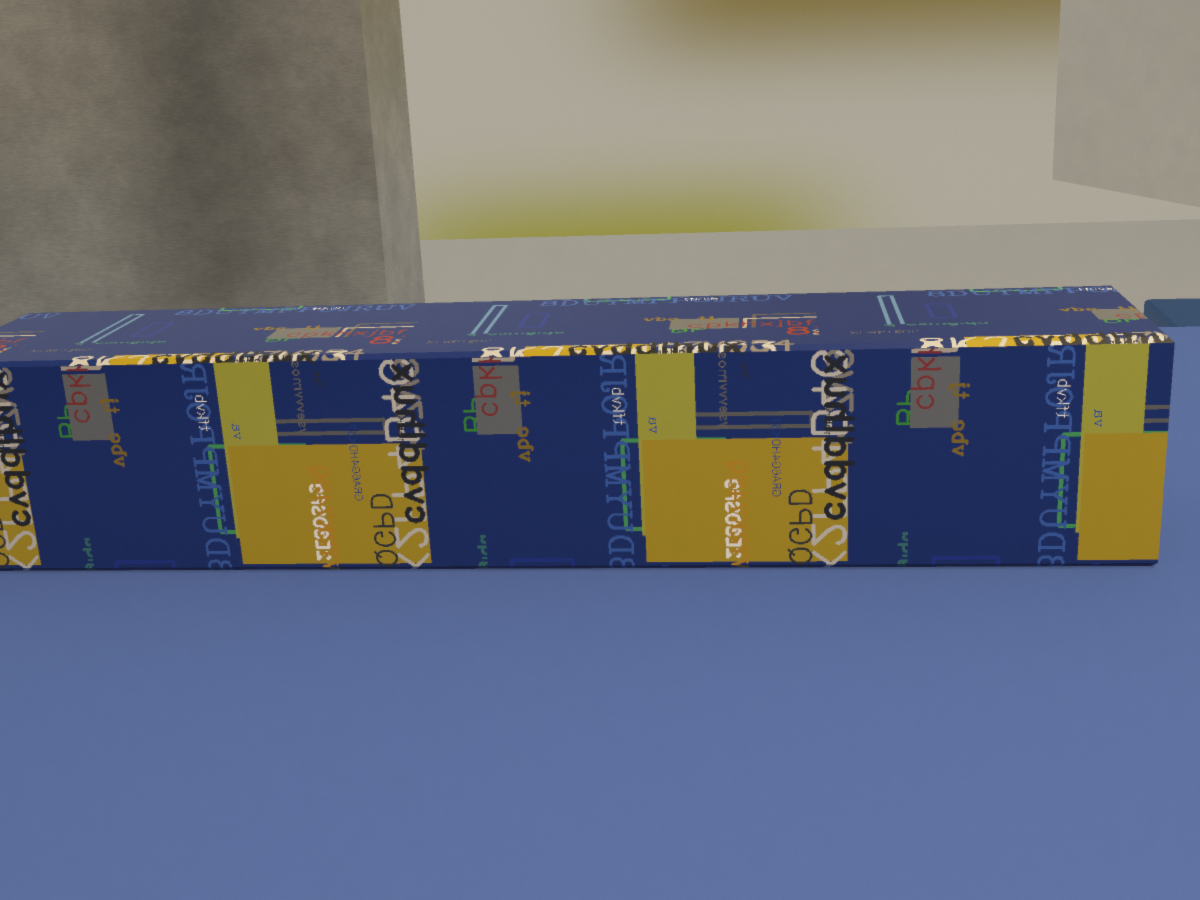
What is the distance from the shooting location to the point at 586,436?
23.0 cm

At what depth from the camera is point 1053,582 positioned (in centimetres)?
22.4

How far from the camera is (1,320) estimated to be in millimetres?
2079

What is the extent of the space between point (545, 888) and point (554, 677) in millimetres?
49

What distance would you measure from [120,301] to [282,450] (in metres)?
1.928

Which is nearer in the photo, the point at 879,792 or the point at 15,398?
the point at 879,792

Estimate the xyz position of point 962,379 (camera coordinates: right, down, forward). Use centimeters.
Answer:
(5.5, -1.1, 22.1)

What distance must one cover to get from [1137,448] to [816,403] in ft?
0.161

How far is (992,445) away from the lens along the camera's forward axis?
22.3 cm

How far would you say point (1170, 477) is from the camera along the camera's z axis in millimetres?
266

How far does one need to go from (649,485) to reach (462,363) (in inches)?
1.39

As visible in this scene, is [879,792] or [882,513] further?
[882,513]

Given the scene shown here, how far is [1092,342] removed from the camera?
21.7 cm

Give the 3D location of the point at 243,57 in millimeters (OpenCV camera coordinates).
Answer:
(-471, -518, 1919)

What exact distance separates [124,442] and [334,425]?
0.117ft

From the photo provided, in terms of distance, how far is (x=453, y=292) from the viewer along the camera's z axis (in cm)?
367.8

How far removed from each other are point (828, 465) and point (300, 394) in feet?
0.278

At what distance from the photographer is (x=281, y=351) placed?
0.234 meters

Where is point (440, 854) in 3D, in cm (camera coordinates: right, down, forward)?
(-1.8, 4.5, 16.1)

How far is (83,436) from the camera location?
239 millimetres
